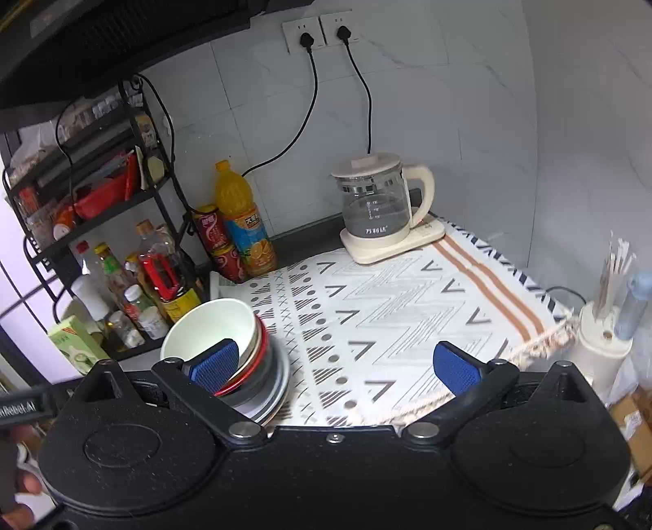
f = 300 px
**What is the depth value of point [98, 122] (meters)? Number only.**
0.377

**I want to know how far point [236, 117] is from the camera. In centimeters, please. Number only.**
58.0

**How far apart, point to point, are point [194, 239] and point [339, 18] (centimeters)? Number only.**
61.9

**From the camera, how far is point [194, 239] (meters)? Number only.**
0.661

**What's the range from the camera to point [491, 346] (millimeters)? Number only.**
403

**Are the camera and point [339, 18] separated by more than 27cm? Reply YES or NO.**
YES

